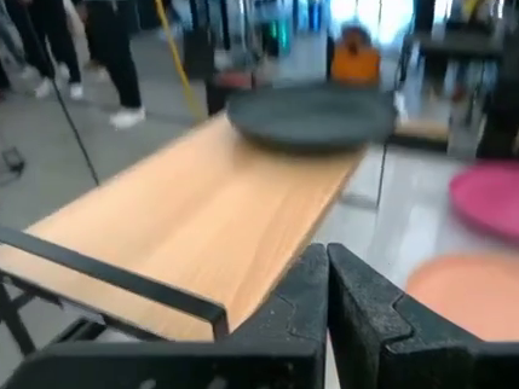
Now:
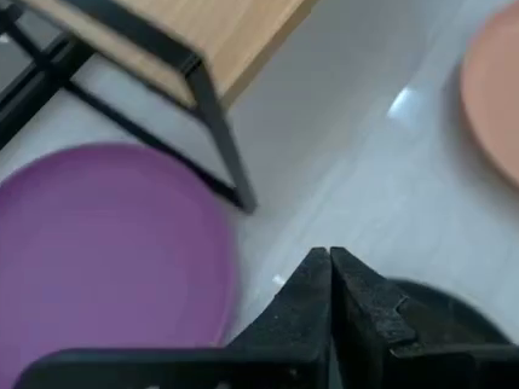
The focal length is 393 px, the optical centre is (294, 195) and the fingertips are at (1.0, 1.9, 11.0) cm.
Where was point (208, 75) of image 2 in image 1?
[229, 318]
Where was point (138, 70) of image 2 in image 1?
[162, 332]
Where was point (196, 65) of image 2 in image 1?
[221, 315]
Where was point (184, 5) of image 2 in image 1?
[201, 278]
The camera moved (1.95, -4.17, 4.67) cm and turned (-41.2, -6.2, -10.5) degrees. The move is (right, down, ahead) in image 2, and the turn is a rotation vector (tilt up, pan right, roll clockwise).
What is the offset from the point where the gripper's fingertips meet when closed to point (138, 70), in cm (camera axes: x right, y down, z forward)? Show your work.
Same point in image 1: (162, 332)
Lens distortion: small
With the camera's turn undone = (162, 332) rotated by (41.2, 6.2, 10.5) degrees = (210, 14)
Shift in x = 210 − 138 = 72 px
Pixels from centre = 210 − 294 = -84 px
Depth = (focal length × move right − pixels from centre × move ahead) / shift = (393 × 1.95 − (-84) × 4.67) / 72 = (766.35 − (-392.28)) / 72 = 1158.63 / 72 = 16.1 cm
Right of the camera = (x − centre x) × depth / focal length = (138 − 294) × 16.1 / 393 = -6.4 cm
Down from the camera = (y − centre y) × depth / focal length = (70 − 195) × 16.1 / 393 = -5.1 cm
From the fingertips = (right, down, depth) − fingertips = (-6.4, -5.1, 16.1) − (1.0, 1.9, 11.0) = (-7.4, -7.0, 5.1) cm
Between the fingers? no
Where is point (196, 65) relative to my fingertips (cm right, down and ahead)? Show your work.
Same point in image 1: (221, 315)
Lens distortion: small
With the camera's turn undone = (221, 315) rotated by (41.2, 6.2, 10.5) degrees = (269, 7)
Shift in x = 269 − 196 = 73 px
Pixels from centre = 269 − 294 = -25 px
Depth = (focal length × move right − pixels from centre × move ahead) / shift = (393 × 1.95 − (-25) × 4.67) / 73 = (766.35 − (-116.75)) / 73 = 883.1 / 73 = 12.1 cm
Right of the camera = (x − centre x) × depth / focal length = (196 − 294) × 12.1 / 393 = -3.0 cm
Down from the camera = (y − centre y) × depth / focal length = (65 − 195) × 12.1 / 393 = -4.0 cm
From the fingertips = (right, down, depth) − fingertips = (-3.0, -4.0, 12.1) − (1.0, 1.9, 11.0) = (-4.0, -5.9, 1.1) cm
Between the fingers? no
